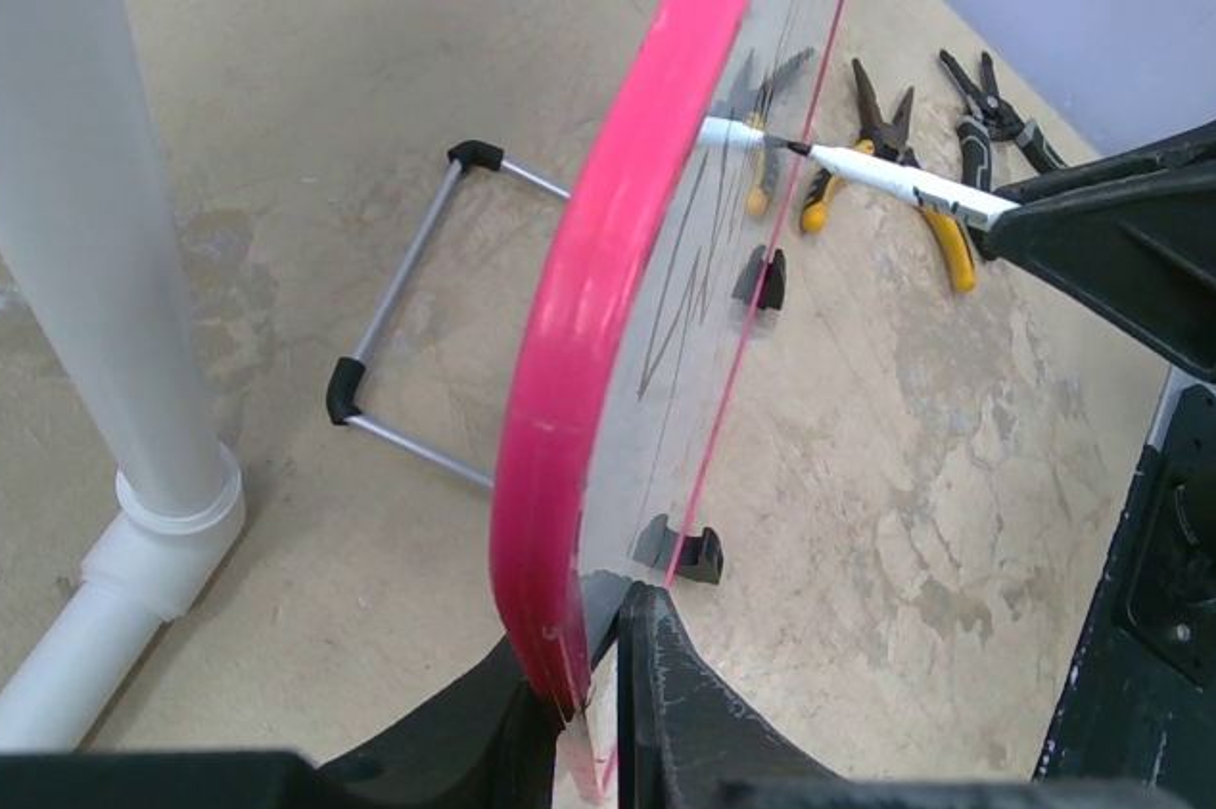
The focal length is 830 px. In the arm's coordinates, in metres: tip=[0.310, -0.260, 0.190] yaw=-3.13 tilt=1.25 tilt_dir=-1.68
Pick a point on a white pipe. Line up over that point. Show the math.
White pipe: at (16, 66)
Going straight down, the gripper lands at: (453, 704)
Error right in the picture: about -0.088 m
Error up in the picture: about 0.045 m
Picture right, in the arm's axes = (cos(yaw), sin(yaw)) = (cos(-3.13), sin(-3.13)) = (-1.000, -0.012)
Picture up, in the arm's axes = (-sin(yaw), cos(yaw)) = (0.012, -1.000)
Move = error right * picture right + error up * picture up = -0.088 * (-1.000, -0.012) + 0.045 * (0.012, -1.000) = (0.089, -0.044) m
Goal = tip + move = (0.310, -0.260) + (0.089, -0.044) = (0.399, -0.304) m
Length of the move = sqrt(0.089^2 + (-0.044)^2) = 0.099 m
Lined up before moving (within 0.02 m)? 0.099 >= 0.02, so no
